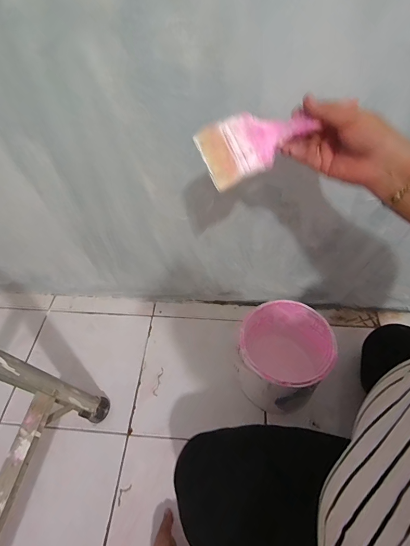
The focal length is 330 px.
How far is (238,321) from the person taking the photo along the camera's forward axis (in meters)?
0.862

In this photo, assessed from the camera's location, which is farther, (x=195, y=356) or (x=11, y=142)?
(x=195, y=356)

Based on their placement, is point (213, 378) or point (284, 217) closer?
point (284, 217)

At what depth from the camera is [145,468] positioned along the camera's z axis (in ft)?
2.182

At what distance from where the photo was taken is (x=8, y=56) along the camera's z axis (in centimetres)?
45.9

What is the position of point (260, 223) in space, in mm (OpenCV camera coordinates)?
(114, -100, 663)

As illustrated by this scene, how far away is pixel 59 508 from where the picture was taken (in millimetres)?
624

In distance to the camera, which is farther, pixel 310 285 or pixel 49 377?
pixel 310 285

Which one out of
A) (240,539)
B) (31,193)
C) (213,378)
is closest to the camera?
(240,539)

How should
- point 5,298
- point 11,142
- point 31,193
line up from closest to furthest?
1. point 11,142
2. point 31,193
3. point 5,298

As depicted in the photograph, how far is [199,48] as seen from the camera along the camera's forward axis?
0.423 m

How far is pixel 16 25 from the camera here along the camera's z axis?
425 millimetres

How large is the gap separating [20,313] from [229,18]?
2.792ft

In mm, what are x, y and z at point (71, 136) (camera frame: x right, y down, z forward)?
(-228, -233, 555)

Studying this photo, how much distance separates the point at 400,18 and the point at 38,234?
76.4 centimetres

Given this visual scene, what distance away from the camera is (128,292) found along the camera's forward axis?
2.957 ft

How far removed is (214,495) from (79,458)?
342 millimetres

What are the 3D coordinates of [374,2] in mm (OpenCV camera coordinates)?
(201, -320, 386)

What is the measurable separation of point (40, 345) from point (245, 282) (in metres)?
0.543

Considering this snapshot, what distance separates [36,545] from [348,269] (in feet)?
2.721

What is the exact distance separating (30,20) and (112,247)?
1.425 feet

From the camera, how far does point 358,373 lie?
0.748 meters

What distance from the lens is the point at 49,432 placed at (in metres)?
0.702
